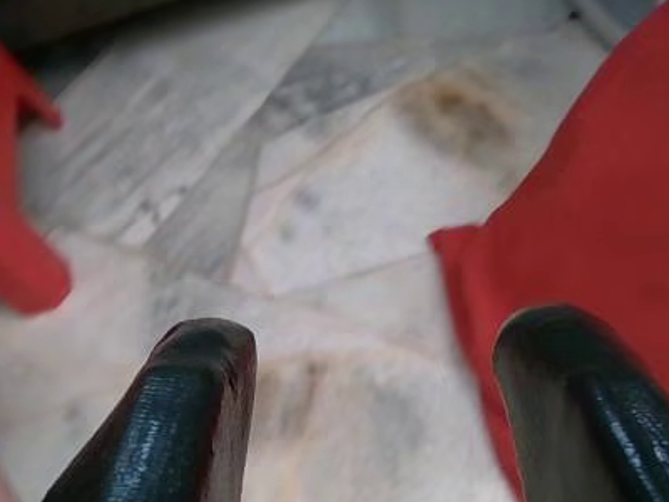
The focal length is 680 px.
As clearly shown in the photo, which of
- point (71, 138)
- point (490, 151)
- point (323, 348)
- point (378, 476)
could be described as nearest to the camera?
point (378, 476)

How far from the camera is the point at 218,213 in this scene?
806mm

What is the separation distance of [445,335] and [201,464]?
0.625m

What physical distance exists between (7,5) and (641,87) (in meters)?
0.741

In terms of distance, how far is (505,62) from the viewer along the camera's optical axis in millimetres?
864

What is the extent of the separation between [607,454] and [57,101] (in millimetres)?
997

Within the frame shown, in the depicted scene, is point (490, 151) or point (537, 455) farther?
point (490, 151)

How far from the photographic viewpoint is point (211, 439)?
0.066 meters

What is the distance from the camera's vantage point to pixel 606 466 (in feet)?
0.210

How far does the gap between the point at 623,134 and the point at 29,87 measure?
718 millimetres

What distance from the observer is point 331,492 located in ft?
1.978

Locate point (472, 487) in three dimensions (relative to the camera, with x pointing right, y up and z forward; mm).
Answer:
(122, -209, 585)

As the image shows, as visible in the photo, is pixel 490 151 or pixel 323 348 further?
pixel 490 151

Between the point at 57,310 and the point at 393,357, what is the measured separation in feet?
1.286

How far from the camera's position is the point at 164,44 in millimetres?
972

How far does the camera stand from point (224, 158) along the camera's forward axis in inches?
33.44

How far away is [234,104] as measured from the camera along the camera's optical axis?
35.19 inches

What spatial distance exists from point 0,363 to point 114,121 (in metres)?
0.348

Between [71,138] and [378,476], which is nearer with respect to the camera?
[378,476]

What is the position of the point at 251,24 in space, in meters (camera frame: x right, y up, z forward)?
(-0.115, 0.313, 0.968)

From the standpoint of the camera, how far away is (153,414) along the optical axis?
6.6 cm

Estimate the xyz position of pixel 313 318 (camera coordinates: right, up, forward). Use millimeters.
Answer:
(-22, -72, 709)

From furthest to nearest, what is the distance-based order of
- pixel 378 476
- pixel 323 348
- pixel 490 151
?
pixel 490 151 > pixel 323 348 > pixel 378 476
